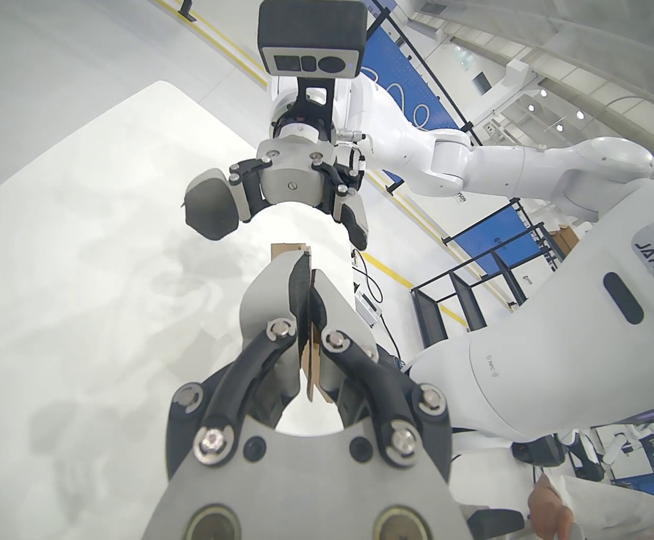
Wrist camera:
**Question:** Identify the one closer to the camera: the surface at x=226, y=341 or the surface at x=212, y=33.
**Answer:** The surface at x=226, y=341.

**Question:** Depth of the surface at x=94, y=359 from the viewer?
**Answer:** ~8.7 inches.

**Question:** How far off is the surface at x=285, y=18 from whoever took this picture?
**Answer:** ~5.5 inches.

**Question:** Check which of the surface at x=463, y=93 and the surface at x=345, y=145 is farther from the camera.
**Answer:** The surface at x=463, y=93.

